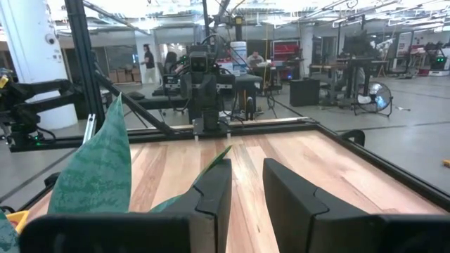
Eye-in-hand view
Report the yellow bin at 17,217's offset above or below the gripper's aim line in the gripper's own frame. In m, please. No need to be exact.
0.17 m down

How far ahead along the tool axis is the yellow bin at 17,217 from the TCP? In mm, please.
156 mm

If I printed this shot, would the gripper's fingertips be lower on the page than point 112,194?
no

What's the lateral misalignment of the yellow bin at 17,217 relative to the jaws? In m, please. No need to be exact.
0.30 m left

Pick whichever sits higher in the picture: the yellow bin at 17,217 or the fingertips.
the fingertips

